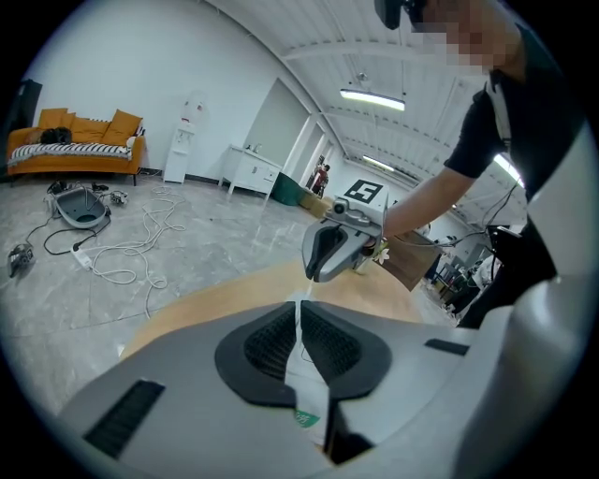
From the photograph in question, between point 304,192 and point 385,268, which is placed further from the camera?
point 304,192

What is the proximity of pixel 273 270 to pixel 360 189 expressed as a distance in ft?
0.804

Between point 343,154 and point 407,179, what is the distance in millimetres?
2765

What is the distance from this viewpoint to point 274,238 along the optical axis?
5.098 feet

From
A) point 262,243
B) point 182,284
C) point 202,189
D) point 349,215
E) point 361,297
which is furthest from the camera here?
point 202,189

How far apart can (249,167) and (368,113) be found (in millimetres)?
3009

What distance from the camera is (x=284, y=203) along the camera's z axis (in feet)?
11.481

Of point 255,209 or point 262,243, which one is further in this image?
point 255,209

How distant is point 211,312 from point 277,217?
2137 millimetres

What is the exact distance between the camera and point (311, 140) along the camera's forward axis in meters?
3.836

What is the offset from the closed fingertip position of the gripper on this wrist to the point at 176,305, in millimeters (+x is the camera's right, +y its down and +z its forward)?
(-171, 41, 32)

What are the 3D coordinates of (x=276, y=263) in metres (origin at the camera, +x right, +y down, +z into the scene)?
(-0.179, 0.234, 1.144)

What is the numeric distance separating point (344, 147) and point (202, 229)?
574.8 cm

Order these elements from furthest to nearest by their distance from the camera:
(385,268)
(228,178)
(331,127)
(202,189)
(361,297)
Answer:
(331,127) > (228,178) > (202,189) > (385,268) > (361,297)

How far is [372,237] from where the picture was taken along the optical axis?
7.71 inches

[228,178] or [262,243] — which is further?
[228,178]

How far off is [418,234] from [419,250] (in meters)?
0.112

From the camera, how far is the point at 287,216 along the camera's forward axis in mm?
2597

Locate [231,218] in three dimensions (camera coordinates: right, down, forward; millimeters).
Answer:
(-739, -186, 1473)

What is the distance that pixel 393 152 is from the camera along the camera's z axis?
11.661 ft

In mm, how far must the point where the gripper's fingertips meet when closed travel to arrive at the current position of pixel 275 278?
196

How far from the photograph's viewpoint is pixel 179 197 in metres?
1.279

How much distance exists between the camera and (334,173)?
18.884ft

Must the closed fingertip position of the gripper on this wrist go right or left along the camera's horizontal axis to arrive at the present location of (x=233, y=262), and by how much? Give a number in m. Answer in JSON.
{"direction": "left", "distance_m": 0.455}

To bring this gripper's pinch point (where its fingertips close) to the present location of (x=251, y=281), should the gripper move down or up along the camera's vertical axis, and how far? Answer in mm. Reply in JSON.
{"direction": "down", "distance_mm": 35}

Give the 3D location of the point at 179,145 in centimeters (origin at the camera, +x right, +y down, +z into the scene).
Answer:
(-155.7, -117.8, 132.3)

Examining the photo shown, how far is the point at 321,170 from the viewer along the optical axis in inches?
169.25
